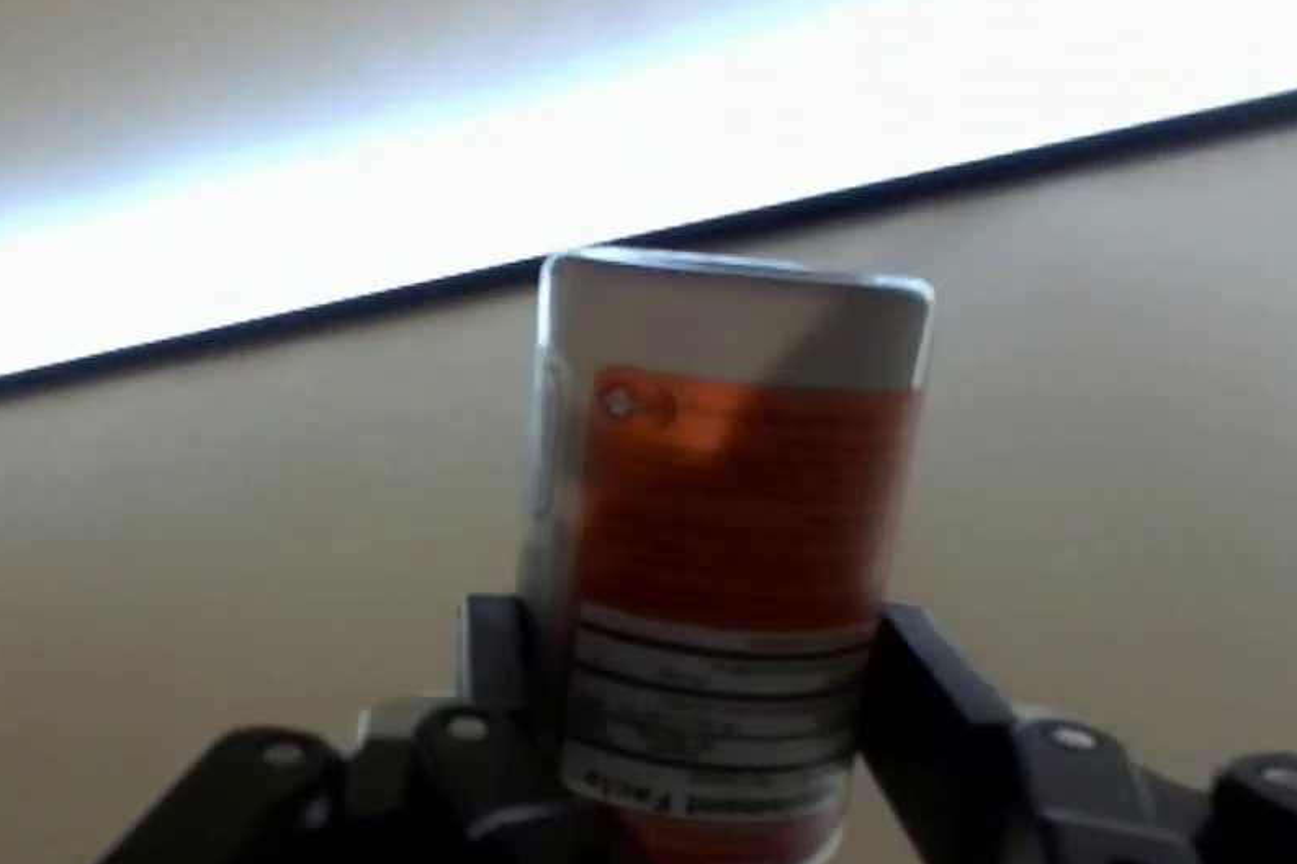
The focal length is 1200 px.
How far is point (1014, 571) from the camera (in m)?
0.485
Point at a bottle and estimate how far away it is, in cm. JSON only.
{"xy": [736, 509], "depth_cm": 13.2}
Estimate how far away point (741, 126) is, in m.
0.532
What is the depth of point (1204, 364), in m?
0.483
